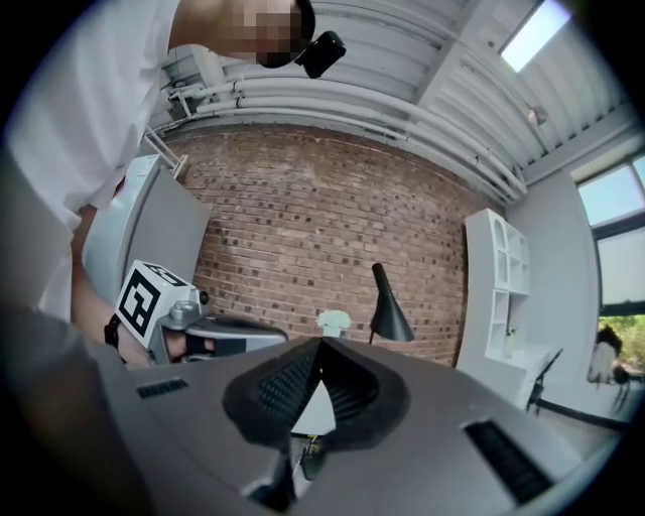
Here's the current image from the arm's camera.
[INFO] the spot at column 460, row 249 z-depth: 44.0 inches
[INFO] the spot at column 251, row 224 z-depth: 38.3 inches
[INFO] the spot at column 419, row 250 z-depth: 41.9 inches
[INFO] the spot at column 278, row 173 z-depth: 41.6 inches
